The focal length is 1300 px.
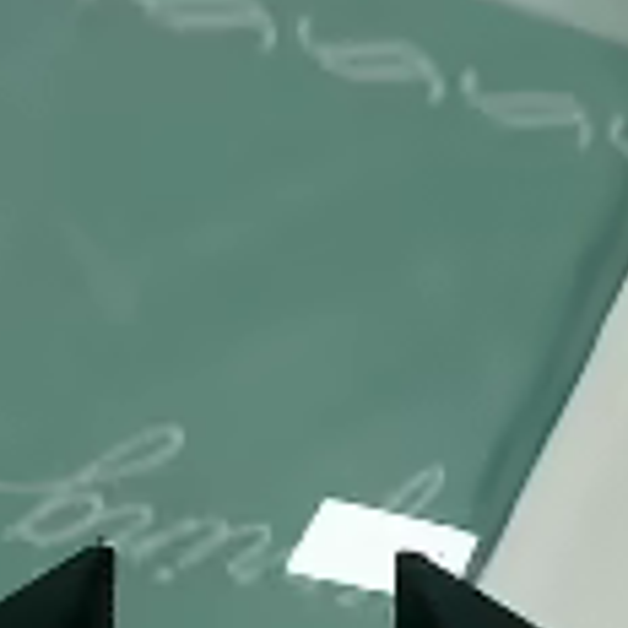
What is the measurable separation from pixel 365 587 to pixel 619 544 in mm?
65

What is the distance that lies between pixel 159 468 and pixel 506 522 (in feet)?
0.285

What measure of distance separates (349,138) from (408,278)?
3.5cm

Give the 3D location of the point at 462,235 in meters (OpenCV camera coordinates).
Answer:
(0.031, -0.016, 0.272)

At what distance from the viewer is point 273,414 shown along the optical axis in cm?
28.3

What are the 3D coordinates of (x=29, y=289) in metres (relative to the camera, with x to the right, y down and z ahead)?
(-0.056, -0.005, 0.256)

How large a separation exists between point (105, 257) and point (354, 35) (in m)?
0.064

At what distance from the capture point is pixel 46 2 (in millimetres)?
232

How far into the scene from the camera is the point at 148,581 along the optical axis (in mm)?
298

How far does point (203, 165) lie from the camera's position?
253mm

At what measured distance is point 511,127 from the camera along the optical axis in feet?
0.865

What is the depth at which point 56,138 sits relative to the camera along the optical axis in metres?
0.244

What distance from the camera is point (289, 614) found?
1.023 feet

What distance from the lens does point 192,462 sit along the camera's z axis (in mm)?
284

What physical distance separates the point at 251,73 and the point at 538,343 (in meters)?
0.091

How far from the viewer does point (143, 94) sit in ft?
0.800

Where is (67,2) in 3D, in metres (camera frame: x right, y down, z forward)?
(-0.044, -0.055, 0.233)
